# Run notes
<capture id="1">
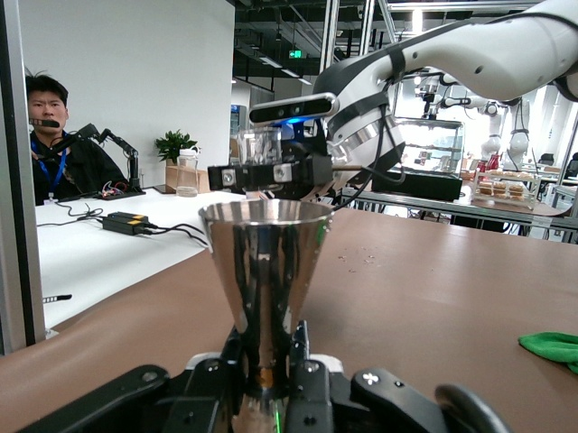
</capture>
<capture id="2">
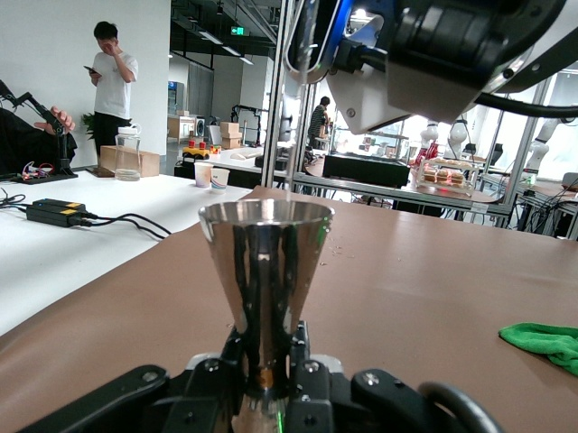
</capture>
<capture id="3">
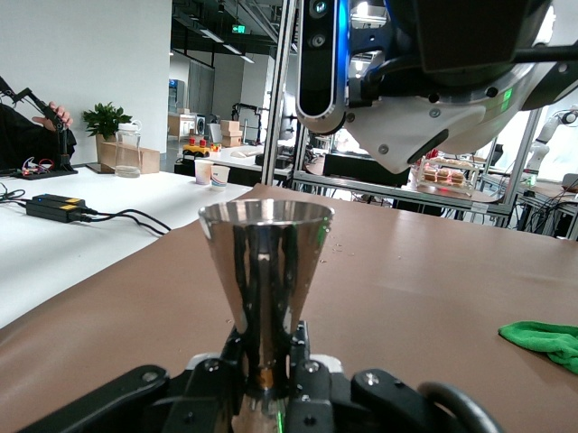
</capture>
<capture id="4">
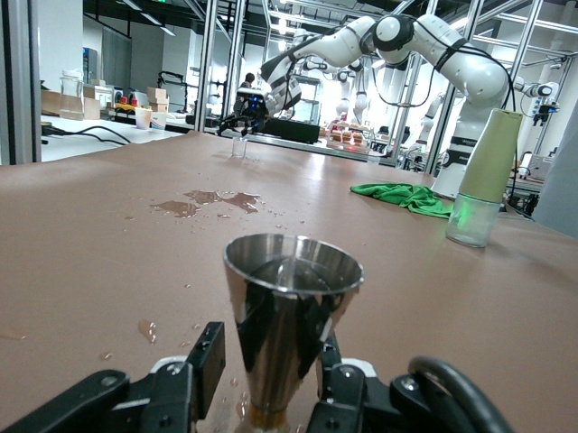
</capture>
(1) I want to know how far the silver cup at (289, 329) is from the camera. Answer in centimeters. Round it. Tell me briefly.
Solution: Roughly 11 cm from the viewpoint.
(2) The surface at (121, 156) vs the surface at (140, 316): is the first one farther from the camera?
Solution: Yep
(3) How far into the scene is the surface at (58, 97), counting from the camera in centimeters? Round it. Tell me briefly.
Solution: 151 cm or so.
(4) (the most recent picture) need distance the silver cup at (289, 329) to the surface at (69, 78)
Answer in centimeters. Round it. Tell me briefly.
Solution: 177 cm or so.
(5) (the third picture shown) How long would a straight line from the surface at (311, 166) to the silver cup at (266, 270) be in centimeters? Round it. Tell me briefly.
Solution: approx 225 cm
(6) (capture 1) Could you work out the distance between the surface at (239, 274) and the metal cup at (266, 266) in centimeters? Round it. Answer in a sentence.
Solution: My estimate is 1 cm.
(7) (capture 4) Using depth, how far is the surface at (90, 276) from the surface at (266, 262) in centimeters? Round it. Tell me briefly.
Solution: Roughly 24 cm in a straight line.
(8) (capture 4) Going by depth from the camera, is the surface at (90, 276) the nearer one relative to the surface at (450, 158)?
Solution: Yep
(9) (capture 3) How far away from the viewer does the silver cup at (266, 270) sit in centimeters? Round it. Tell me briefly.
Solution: 11 cm.
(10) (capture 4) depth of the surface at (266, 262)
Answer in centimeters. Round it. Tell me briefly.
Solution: Looks like 13 cm.
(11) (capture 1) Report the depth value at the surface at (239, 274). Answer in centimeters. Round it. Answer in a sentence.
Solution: It's 11 cm away.
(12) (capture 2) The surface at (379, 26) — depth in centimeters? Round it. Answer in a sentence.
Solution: The camera is 21 cm from the surface at (379, 26).
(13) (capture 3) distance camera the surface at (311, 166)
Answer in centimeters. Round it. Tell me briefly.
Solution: Roughly 233 cm.
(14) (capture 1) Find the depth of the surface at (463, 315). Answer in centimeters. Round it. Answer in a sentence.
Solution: It's about 62 cm away.
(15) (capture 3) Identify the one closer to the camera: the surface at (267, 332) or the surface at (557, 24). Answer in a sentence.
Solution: The nearer one is the surface at (267, 332).
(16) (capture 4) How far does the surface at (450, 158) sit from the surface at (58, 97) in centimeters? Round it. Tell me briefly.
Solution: Roughly 160 cm in a straight line.
